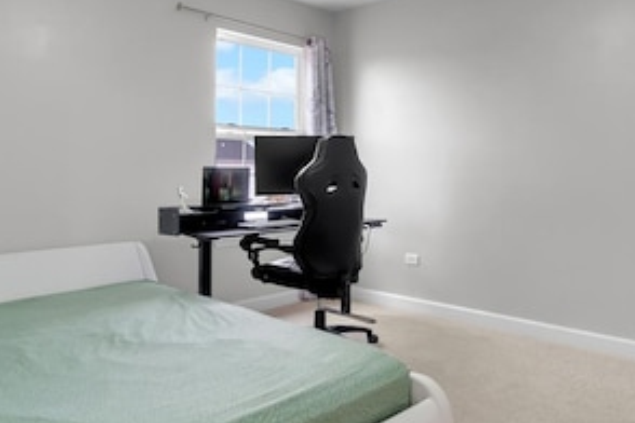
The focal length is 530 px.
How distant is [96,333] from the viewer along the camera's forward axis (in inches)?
93.5

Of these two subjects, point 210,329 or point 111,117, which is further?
point 111,117

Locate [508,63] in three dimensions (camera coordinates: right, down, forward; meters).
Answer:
(1.40, -1.08, 3.66)

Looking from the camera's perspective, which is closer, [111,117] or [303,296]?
[111,117]

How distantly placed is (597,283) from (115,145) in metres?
3.26

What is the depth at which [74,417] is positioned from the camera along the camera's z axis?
5.14ft

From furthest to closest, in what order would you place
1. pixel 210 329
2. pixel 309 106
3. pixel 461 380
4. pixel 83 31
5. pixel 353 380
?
1. pixel 309 106
2. pixel 83 31
3. pixel 461 380
4. pixel 210 329
5. pixel 353 380

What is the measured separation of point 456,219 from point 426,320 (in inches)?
32.0

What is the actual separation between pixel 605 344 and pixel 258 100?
10.3ft

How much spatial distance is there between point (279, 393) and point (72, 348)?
0.97 metres

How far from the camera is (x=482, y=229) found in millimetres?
3892

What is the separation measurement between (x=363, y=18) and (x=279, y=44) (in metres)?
0.79

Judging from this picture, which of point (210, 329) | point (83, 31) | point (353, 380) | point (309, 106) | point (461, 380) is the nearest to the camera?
point (353, 380)

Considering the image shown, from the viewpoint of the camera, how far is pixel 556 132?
344 cm

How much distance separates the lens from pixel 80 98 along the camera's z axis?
3435 mm

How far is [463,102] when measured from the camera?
3938mm

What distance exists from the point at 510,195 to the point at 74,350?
286cm

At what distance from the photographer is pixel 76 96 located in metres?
3.42

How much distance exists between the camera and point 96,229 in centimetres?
354

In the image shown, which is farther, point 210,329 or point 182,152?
point 182,152

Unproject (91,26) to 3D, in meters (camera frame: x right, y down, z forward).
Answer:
(-1.40, -1.19, 3.45)

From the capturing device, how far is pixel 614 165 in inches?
125

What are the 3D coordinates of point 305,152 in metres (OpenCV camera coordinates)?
(-0.06, -0.46, 4.00)
